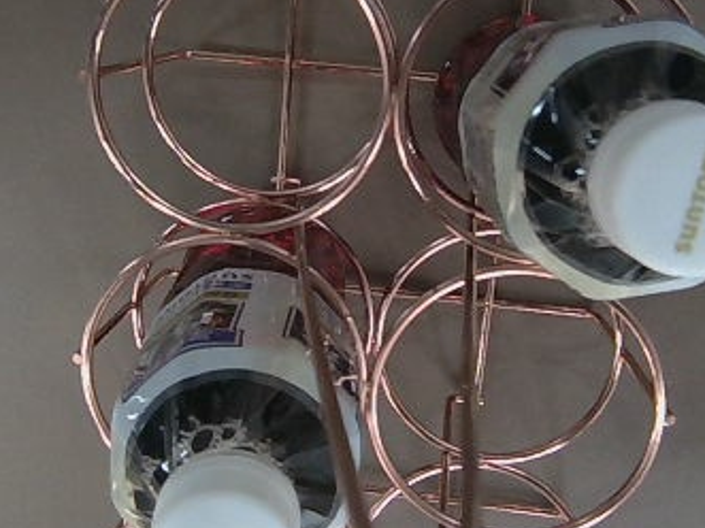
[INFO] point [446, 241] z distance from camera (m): 0.391
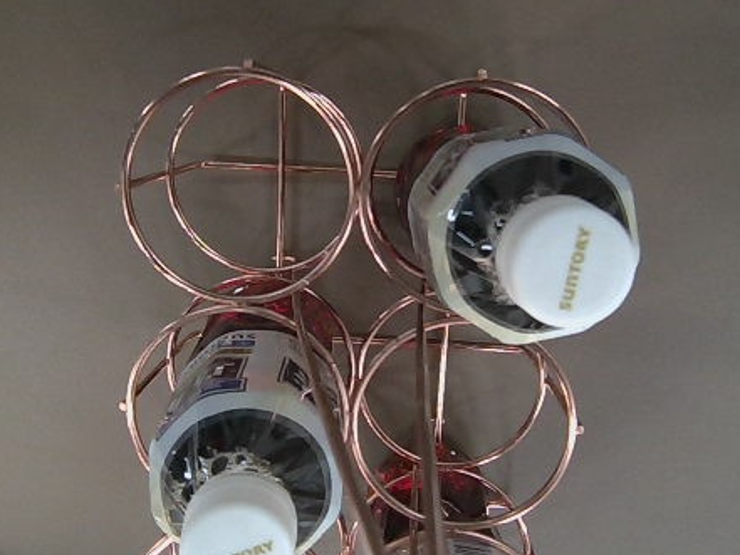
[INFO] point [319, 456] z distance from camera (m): 0.235
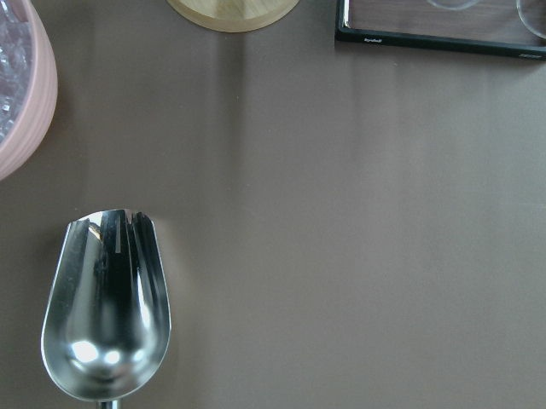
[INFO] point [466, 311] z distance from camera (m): 0.343
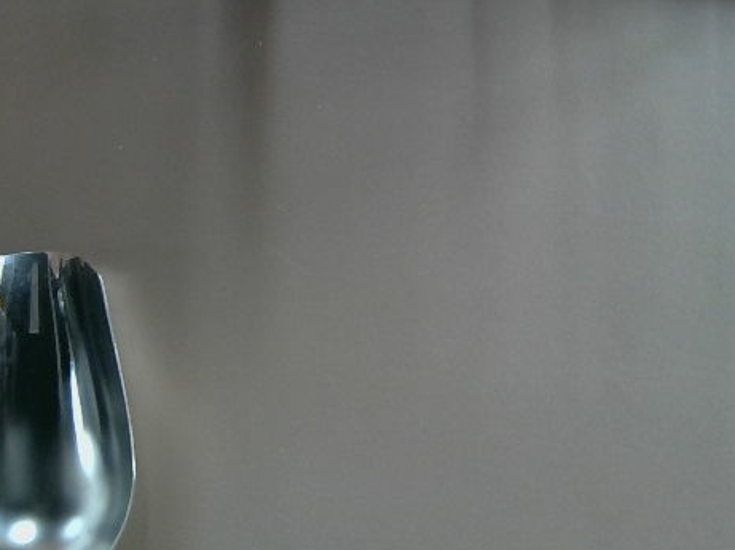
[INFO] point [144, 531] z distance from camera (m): 0.333
